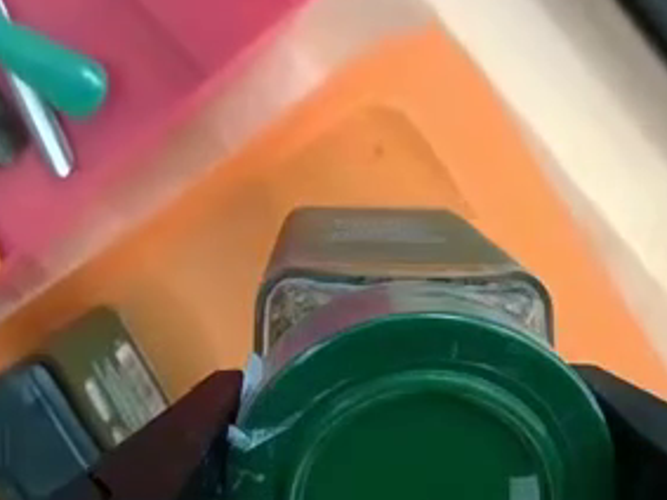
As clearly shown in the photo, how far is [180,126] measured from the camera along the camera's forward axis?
0.901 feet

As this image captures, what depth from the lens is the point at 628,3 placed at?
0.279 m

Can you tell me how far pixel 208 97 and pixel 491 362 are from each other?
21.1 centimetres

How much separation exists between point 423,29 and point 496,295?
19.4 centimetres

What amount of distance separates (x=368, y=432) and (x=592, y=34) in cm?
24.1

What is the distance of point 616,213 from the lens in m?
0.288

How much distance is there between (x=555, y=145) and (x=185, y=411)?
225 millimetres

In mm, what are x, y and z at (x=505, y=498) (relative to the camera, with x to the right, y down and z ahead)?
(19, 28, 84)

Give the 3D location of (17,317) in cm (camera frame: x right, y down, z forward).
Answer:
(-11.3, 2.4, 27.5)

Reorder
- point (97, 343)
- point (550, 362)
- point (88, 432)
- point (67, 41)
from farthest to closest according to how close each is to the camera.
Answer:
point (67, 41)
point (97, 343)
point (88, 432)
point (550, 362)

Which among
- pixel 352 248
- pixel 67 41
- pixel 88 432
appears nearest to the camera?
pixel 352 248

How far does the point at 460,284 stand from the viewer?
105 mm

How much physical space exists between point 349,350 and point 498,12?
0.744ft

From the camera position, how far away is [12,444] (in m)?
0.196

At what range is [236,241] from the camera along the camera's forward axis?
27.9cm

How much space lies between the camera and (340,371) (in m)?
0.083

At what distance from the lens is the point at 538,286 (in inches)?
4.24

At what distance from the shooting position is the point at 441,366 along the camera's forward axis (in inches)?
3.29

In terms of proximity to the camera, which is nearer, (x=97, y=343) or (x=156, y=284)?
(x=97, y=343)

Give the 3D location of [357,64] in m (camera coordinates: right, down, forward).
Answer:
(0.009, -0.066, 0.277)

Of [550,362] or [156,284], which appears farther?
[156,284]

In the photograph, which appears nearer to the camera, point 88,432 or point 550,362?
point 550,362

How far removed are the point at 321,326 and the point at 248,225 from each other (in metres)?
0.192
